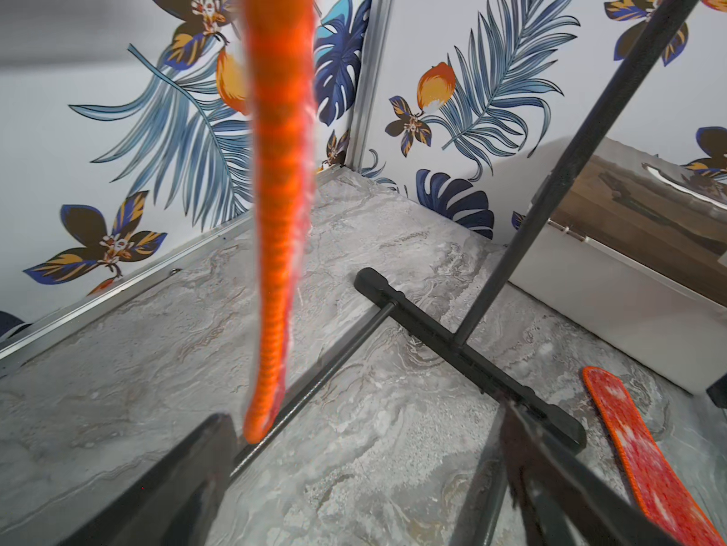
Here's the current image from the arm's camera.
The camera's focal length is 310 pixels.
Prompt: i need the depth for the point at [388, 329]
Response: The z-distance from the camera to the point at [388, 329] is 0.405 m.

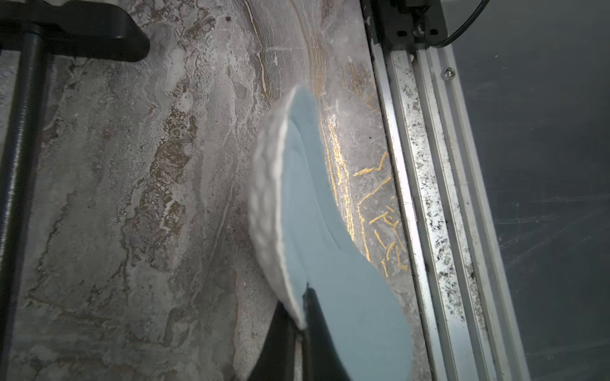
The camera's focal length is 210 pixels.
Prompt: i need the depth for the point at [436, 275]
Response: The z-distance from the camera to the point at [436, 275] is 0.195 m.

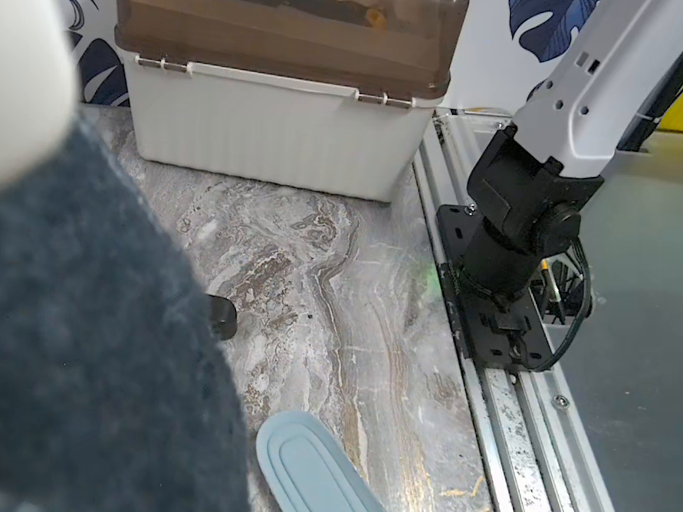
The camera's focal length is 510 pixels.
Prompt: i need the depth for the point at [594, 426]
Response: The z-distance from the camera to the point at [594, 426] is 0.476 m.

